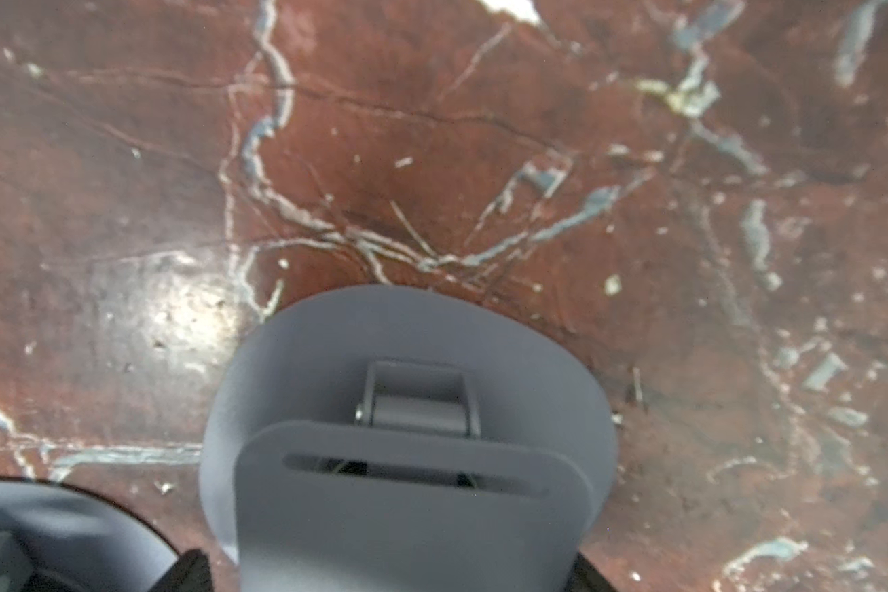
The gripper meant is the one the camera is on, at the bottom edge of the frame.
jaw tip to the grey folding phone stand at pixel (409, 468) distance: 36 mm.
